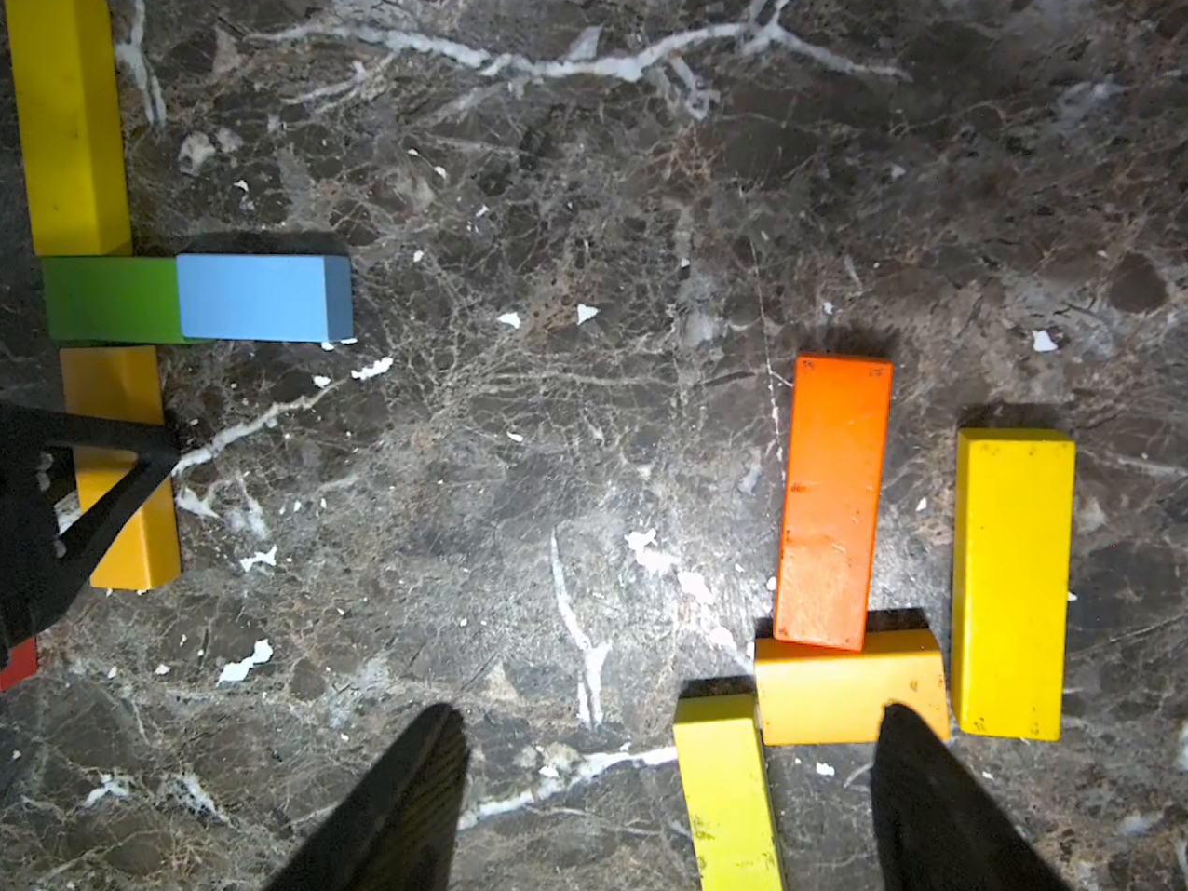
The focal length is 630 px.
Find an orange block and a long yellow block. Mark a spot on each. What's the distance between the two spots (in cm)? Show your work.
Orange block: pixel (830, 499), depth ≈ 20.0 cm
Long yellow block: pixel (823, 689), depth ≈ 20.7 cm
Offset in the image plane ≈ 6.0 cm
Depth offset = 20.7 - 20.0 = 0.7 cm
Distance = √(offset in the image plane² + depth offset²) = √(6.0² + 0.7²) = 6.0 cm
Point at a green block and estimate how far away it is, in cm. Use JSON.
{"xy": [109, 297], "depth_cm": 23.5}
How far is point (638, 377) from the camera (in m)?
0.221
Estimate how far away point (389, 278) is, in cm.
23.2
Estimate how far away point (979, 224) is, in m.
0.197
